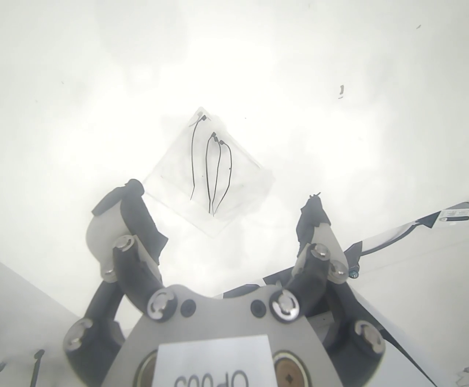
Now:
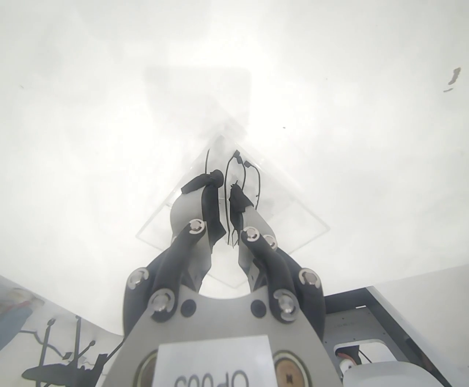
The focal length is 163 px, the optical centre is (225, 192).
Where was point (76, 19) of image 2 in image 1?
[111, 44]
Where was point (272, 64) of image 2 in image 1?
[234, 77]
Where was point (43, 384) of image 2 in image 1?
out of view
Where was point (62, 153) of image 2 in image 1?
[82, 133]
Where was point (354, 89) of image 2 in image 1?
[286, 95]
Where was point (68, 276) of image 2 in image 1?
[61, 254]
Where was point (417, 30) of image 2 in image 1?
[314, 63]
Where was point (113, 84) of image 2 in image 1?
[130, 84]
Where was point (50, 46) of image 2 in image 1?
[90, 58]
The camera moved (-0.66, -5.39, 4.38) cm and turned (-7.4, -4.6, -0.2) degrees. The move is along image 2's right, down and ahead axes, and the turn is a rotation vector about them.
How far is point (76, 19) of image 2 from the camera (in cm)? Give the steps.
Same point in image 1: (111, 44)
Lens distortion: small
With the camera's turn undone = (111, 44) rotated by (7.4, 4.6, 0.2) degrees = (116, 10)
Shift in x = 116 - 76 = 40 px
Pixels from centre = 116 - 225 = -109 px
Depth = (focal length * move right - pixels from centre * move ahead) / shift = (163 * (-0.66) - (-109) * 4.38) / 40 = (-107.58 - (-477.42)) / 40 = 369.84 / 40 = 9.2 cm
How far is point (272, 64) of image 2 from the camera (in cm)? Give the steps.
Same point in image 1: (234, 77)
Lens distortion: small
With the camera's turn undone = (234, 77) rotated by (7.4, 4.6, 0.2) degrees = (249, 41)
Shift in x = 249 - 272 = -23 px
Pixels from centre = 249 - 225 = 24 px
Depth = (focal length * move right - pixels from centre * move ahead) / shift = (163 * (-0.66) - 24 * 4.38) / (-23) = (-107.58 - 105.12) / (-23) = -212.7 / (-23) = 9.2 cm
